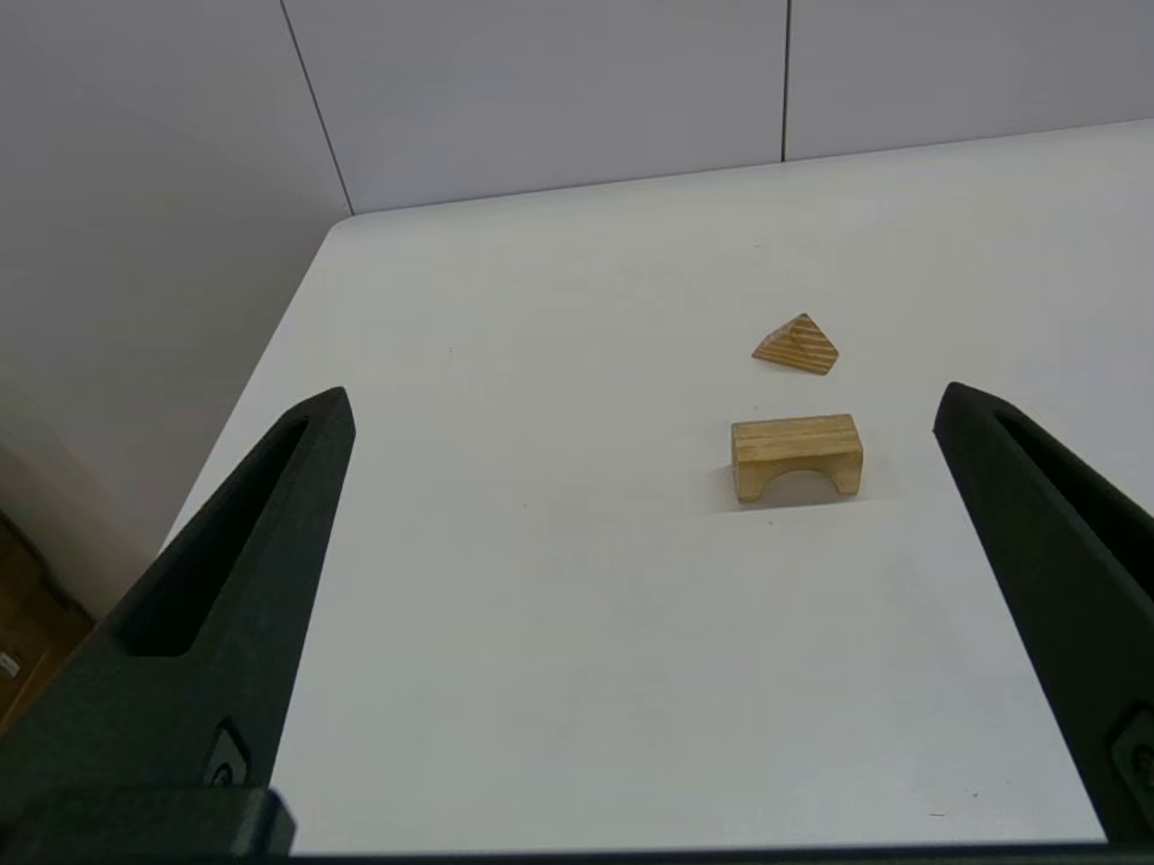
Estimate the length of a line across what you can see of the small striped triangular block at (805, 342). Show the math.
Actual size: about 4.1 cm
Opposite edges: (771, 333), (837, 351)
Size in pixels = sqrt((837 - 771)^2 + (351 - 333)^2) = 68 px
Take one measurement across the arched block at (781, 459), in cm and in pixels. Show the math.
Actual size: about 6.3 cm
Opposite edges: (732, 463), (863, 453)
Size in pixels = sqrt((863 - 732)^2 + (463 - 453)^2) = 131 px
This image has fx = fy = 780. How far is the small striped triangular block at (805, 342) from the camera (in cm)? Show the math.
Depth = focal length * actual size / size in pixels = 780 * 4.1 / 68 = 47.0 cm
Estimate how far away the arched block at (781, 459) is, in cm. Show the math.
Depth = focal length * actual size / size in pixels = 780 * 6.3 / 131 = 37.5 cm
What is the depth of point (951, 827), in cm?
26.7
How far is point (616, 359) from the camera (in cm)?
50.2
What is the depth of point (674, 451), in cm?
42.9
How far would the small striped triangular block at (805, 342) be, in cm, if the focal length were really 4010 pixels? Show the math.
Depth = focal length * actual size / size in pixels = 4010 * 4.1 / 68 = 241.8 cm
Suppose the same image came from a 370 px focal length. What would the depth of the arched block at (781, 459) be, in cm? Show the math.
Depth = focal length * actual size / size in pixels = 370 * 6.3 / 131 = 17.8 cm
